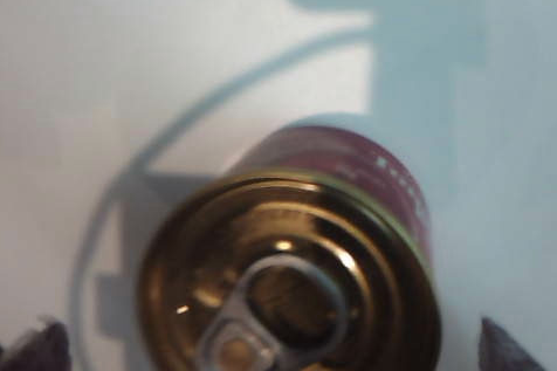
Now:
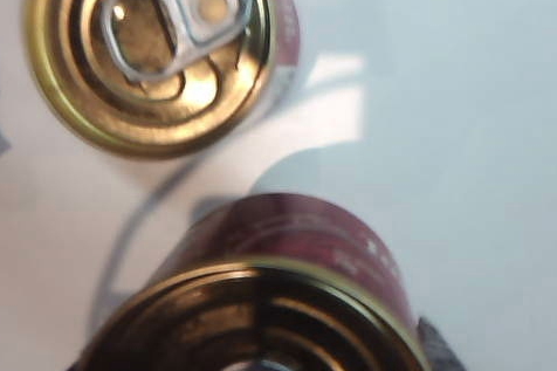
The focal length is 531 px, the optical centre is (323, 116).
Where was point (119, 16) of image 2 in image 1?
out of view
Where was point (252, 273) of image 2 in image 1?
moved
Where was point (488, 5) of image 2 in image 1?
out of view
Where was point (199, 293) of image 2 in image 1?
moved
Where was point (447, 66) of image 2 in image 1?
out of view
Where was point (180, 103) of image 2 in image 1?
out of view
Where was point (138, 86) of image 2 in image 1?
out of view
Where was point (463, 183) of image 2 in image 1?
out of view
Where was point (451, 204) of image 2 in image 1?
out of view
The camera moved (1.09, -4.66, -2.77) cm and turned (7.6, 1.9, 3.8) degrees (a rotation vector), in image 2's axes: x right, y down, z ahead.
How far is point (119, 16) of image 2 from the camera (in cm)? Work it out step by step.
Match in image 1: out of view, so can't triangulate
Depth ≈ 11.3 cm
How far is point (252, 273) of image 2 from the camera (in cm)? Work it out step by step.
Match in image 1: it moved, so can't triangulate
Depth ≈ 6.9 cm
